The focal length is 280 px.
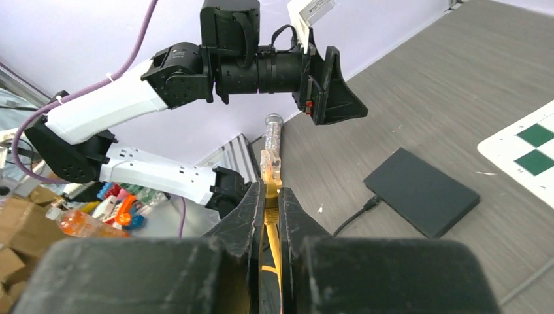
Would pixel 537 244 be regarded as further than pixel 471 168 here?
No

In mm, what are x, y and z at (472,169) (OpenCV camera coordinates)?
(327, 19, 473)

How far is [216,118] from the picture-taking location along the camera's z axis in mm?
837

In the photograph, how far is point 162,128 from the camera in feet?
2.650

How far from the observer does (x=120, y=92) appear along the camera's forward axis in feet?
1.234

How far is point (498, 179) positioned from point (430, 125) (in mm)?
163

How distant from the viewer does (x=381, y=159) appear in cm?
57.6

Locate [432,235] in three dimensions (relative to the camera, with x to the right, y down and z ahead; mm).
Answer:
(232, 116, 423)

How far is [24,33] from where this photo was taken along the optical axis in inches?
23.21

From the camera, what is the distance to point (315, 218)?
0.574m

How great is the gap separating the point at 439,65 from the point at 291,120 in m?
0.385

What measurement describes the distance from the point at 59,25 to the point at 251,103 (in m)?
0.470

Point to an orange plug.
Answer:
[270,171]

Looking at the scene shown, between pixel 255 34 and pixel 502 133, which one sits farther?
pixel 502 133

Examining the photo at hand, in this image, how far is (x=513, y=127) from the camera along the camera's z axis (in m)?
0.477

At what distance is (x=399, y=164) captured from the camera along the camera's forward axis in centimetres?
52.1

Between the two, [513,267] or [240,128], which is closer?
[513,267]
